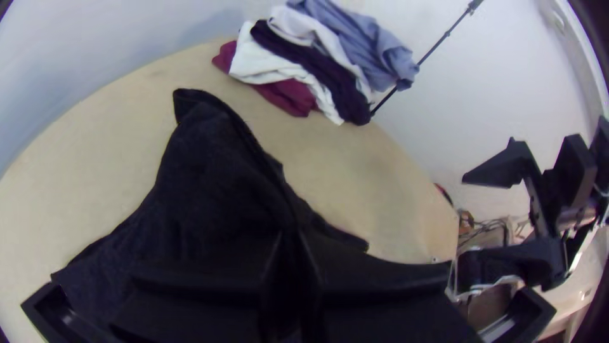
The point at (448, 223) sits 43.6 cm from the camera.
The camera is separated from the point at (346, 141) by 40.3 cm.
The point at (333, 74) appears at a camera distance of 35.1 cm.
The picture puts the point at (297, 158) at a depth of 33.6 cm.
From the lens, the point at (302, 79) is about 35.9 cm away.
The depth of the point at (424, 228) is 38.4 cm.
The camera sees the point at (390, 42) at a depth of 28.1 cm.
